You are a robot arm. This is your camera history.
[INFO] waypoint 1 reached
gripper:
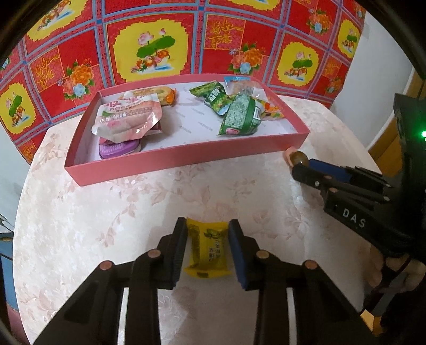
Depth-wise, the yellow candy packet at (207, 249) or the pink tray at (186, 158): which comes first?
The yellow candy packet.

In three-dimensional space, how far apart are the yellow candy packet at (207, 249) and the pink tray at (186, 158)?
About 8 cm.

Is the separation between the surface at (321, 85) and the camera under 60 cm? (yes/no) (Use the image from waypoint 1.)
Yes.

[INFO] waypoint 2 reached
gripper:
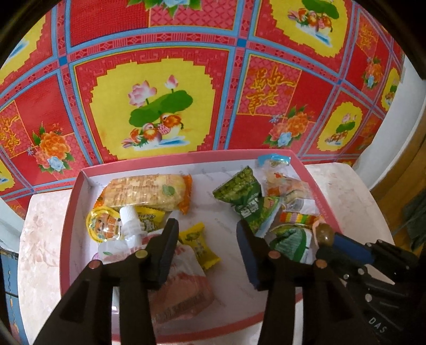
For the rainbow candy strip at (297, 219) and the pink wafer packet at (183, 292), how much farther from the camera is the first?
About 5 cm.

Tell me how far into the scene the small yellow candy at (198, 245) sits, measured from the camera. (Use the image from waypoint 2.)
About 13 cm.

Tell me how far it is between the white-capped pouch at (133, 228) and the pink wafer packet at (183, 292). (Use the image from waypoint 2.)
About 6 cm.

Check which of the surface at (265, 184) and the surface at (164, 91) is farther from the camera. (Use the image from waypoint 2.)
The surface at (265, 184).

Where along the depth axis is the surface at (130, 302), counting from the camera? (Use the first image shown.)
About 5 cm.

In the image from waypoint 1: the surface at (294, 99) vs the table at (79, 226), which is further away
The surface at (294, 99).

